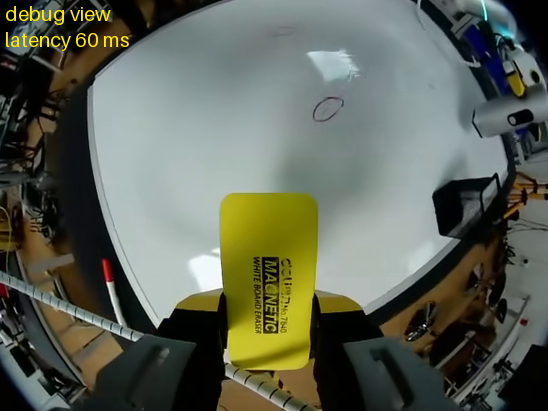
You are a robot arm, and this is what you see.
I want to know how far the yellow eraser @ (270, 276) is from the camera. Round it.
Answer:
Around 0.09 m.
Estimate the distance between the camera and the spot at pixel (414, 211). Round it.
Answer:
Around 0.23 m.
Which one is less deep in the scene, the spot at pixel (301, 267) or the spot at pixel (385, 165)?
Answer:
The spot at pixel (301, 267).
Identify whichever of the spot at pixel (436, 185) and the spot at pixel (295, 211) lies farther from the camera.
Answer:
The spot at pixel (436, 185).
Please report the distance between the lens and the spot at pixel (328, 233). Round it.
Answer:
Around 0.23 m.
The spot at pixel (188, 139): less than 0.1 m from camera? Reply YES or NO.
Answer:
NO.
